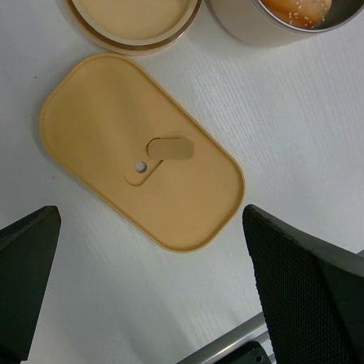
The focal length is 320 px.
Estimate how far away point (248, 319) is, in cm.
32.7
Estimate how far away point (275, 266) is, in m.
0.111
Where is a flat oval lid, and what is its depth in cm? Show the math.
Pixel: (142, 151)
Endpoints: (61, 82), (224, 225)
Size in pixels = sqrt((224 - 61)^2 + (225 - 82)^2) = 217 px
True size ≈ 18.9 cm
Depth = focal length * true size / size in pixels = 320 * 18.9 / 217 = 27.9 cm
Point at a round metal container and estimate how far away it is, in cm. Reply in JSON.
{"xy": [232, 18], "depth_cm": 24.8}
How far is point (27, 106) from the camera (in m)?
0.251
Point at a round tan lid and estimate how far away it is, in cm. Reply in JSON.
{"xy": [130, 10], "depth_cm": 24.7}
